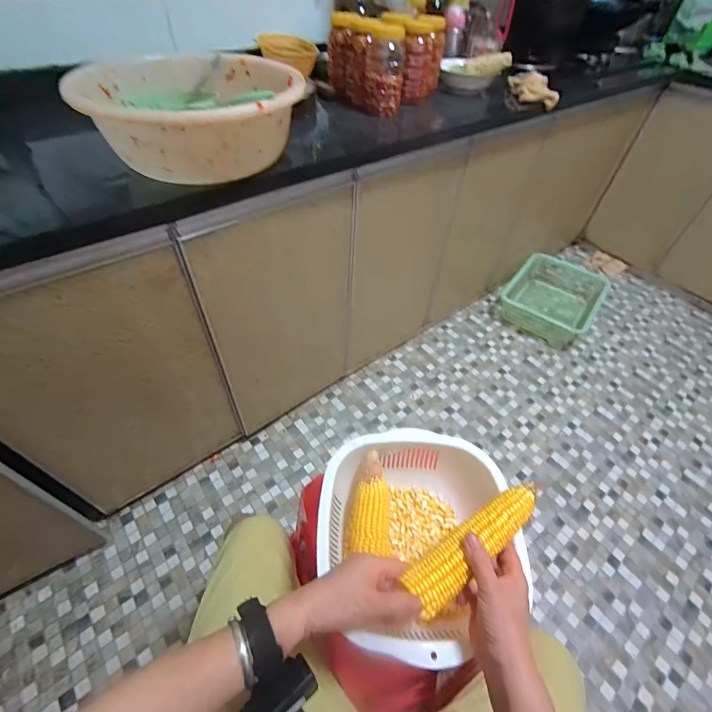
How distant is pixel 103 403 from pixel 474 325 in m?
1.312

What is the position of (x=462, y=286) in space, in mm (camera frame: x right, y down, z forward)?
(414, -268, 1430)

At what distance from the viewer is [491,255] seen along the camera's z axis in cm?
140.5

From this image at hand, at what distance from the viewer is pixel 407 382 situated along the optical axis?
1.353 metres

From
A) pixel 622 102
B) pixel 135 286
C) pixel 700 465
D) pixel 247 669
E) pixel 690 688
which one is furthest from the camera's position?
pixel 622 102

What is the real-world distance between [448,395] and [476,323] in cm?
41.5

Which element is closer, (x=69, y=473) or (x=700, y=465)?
(x=69, y=473)

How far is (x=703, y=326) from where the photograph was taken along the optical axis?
159.3cm

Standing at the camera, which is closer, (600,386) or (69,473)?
(69,473)

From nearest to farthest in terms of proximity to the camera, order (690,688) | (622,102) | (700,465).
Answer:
(690,688)
(700,465)
(622,102)

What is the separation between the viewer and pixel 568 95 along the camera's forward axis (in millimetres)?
1462

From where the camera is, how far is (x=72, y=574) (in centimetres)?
90.8

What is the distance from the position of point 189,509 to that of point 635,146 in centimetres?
216.3

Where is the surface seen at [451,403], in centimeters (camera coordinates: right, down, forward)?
(33.3, 16.7, 128.6)

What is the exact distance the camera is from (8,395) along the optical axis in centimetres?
70.1

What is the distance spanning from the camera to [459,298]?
4.861 feet

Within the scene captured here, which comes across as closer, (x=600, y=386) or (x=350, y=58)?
(x=350, y=58)

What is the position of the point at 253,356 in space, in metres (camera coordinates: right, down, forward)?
(-0.261, 0.003, 0.935)

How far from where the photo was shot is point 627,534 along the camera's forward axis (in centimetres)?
102.8

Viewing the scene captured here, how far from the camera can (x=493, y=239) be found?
52.55 inches

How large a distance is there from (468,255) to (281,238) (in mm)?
770

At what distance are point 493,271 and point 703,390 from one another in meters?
0.879

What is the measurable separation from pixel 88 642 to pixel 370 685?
0.649 metres
